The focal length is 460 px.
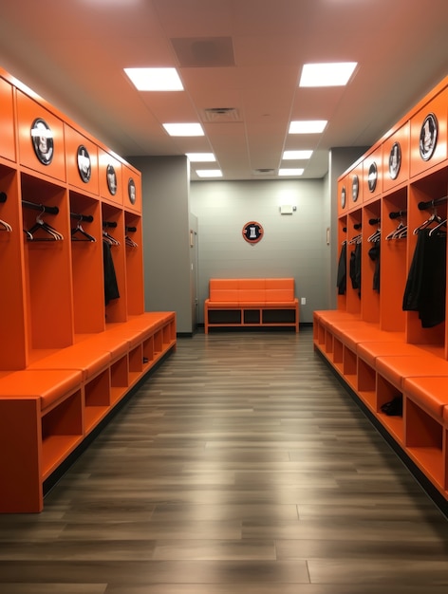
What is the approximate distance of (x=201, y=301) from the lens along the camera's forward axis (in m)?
9.52

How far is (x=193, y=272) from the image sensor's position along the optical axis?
8469 mm

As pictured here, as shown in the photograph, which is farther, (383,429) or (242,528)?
(383,429)

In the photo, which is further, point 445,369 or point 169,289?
point 169,289

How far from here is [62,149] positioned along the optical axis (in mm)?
3555

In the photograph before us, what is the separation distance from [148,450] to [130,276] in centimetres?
330

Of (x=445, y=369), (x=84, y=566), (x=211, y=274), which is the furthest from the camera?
(x=211, y=274)

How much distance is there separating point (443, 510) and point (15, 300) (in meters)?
2.59

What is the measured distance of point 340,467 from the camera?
278 cm

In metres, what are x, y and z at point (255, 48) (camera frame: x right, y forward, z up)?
(0.26, 3.74, 2.01)

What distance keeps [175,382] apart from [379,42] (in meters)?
3.62

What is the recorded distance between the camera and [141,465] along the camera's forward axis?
9.37ft

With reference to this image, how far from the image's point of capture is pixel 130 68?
4.14 metres

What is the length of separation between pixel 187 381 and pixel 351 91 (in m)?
3.46

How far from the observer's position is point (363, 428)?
3.43 meters

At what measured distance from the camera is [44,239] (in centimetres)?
352

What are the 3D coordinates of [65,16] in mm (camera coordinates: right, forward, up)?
(-1108, 3238, 1967)

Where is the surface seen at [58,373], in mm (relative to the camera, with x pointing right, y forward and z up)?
(-977, 2723, -451)

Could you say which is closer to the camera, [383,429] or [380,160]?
[383,429]

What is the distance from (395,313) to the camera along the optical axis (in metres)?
4.29

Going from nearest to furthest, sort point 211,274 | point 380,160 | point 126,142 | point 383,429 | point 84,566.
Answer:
point 84,566
point 383,429
point 380,160
point 126,142
point 211,274

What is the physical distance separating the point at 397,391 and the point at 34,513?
251 cm

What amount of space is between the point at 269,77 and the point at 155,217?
12.4 feet
